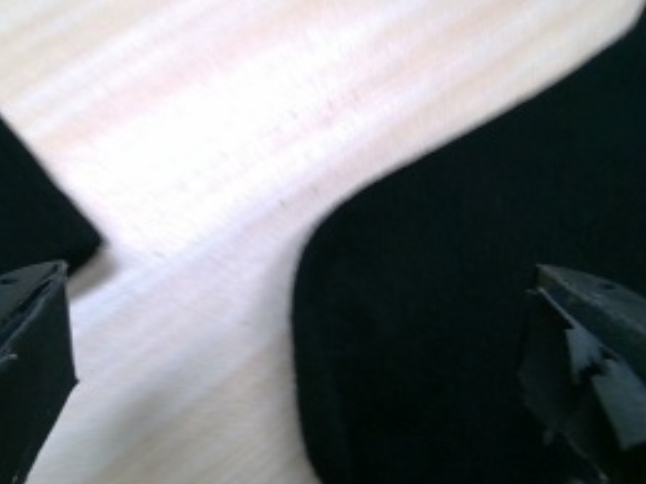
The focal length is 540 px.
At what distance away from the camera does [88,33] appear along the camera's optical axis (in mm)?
156

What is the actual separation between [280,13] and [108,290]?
102 mm

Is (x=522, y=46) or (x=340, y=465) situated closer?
(x=340, y=465)

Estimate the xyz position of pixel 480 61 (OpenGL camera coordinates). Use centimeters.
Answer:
(4.6, 5.4, -17.3)

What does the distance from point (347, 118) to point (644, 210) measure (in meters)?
0.081

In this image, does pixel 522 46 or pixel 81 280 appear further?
pixel 522 46

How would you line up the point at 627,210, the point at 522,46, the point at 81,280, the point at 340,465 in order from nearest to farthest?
the point at 340,465, the point at 81,280, the point at 627,210, the point at 522,46

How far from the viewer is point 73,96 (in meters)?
0.146

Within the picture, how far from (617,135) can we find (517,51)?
0.039 m

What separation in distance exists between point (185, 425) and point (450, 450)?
54mm

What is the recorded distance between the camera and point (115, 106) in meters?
0.146

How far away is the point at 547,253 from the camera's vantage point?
132 millimetres

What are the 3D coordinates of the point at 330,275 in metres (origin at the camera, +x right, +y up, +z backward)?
(0.001, -0.007, -0.118)

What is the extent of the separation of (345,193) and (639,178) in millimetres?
79

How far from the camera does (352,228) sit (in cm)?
12.8

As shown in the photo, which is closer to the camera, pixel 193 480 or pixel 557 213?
pixel 193 480

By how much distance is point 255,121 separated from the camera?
0.151 metres

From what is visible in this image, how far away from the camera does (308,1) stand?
0.572 ft

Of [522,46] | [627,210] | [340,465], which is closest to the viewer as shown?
[340,465]

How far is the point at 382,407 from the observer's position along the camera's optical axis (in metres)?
0.104

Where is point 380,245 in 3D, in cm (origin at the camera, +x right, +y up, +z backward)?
(1.2, -0.1, -12.5)

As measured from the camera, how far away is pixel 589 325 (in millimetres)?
81

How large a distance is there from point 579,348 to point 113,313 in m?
0.094
